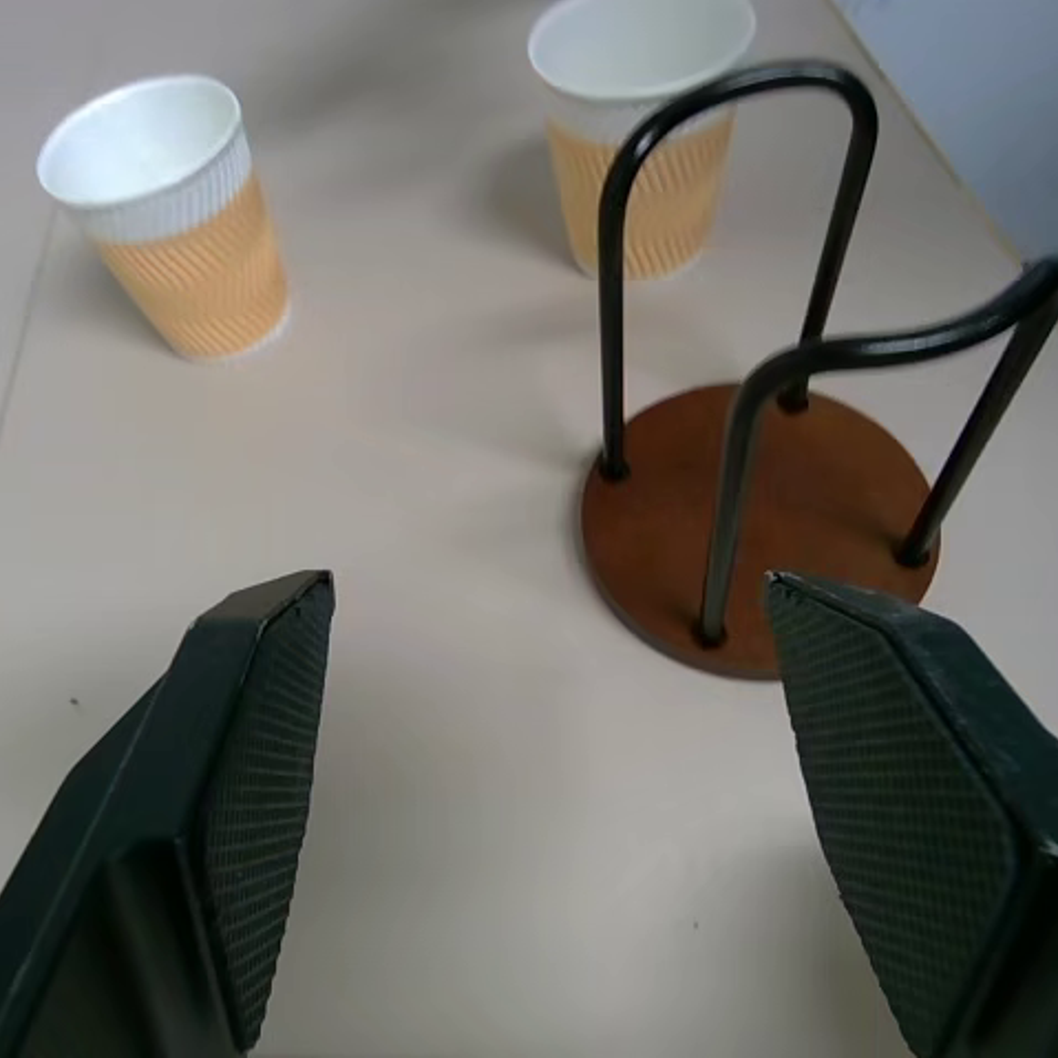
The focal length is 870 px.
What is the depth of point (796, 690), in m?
0.100
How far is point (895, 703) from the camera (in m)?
0.074
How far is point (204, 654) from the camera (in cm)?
7.5
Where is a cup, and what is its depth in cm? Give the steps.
Location: (149, 164)
Endpoints: (124, 87), (198, 358)
Apparent size = sqrt((198 - 124)^2 + (358 - 87)^2) = 281 px
Actual size ≈ 10.4 cm
Depth = focal length * actual size / apparent size = 870 * 10.4 / 281 = 32.2 cm
